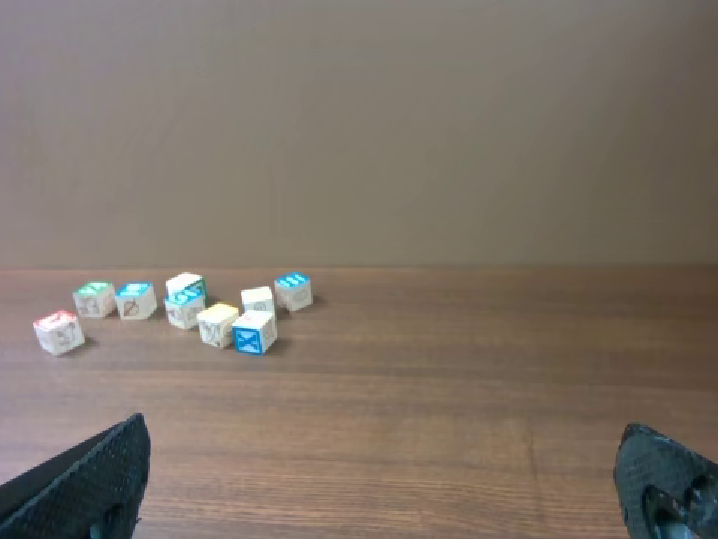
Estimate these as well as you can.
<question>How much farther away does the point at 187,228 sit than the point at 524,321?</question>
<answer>15.4cm</answer>
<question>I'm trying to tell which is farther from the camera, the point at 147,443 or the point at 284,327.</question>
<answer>the point at 284,327</answer>
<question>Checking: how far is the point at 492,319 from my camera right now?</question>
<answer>50.7cm</answer>
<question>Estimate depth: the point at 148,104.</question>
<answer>58.8cm</answer>
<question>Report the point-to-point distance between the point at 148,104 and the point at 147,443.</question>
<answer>58.2cm</answer>
